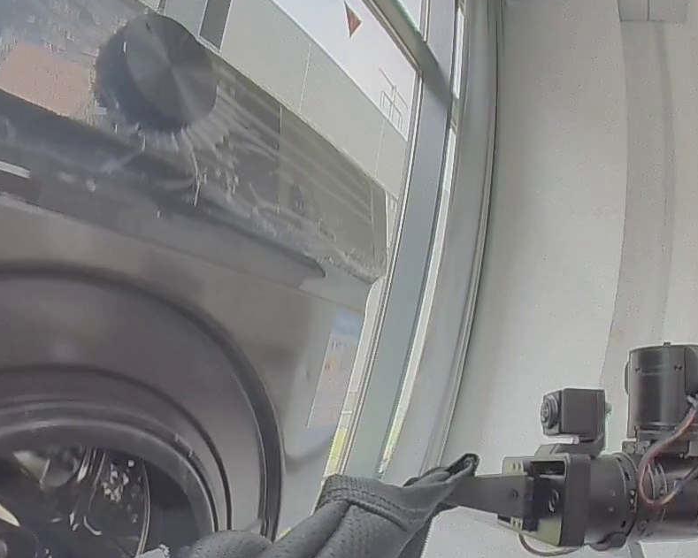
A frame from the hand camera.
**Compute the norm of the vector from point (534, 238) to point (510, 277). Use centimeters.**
22.2 cm

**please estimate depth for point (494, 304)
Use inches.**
93.4 in

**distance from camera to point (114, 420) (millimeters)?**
206 mm

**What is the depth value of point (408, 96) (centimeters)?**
211.7 cm

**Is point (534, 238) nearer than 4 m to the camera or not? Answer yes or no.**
yes

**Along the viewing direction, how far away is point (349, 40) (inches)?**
64.1 in

